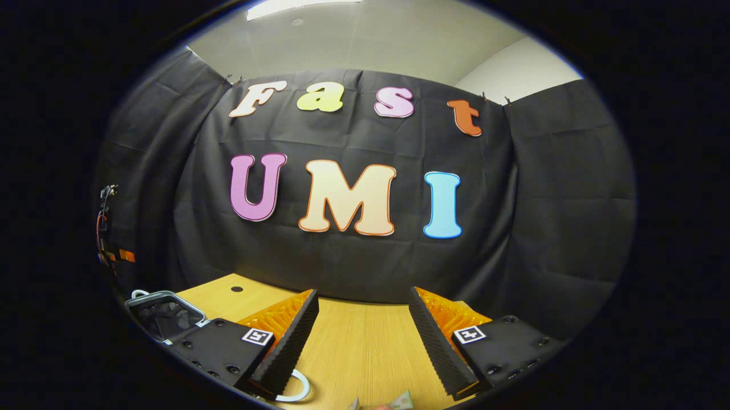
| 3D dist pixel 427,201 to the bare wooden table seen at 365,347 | 0.646m |
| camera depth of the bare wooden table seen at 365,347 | 0.397m |
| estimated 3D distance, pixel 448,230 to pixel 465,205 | 0.151m |
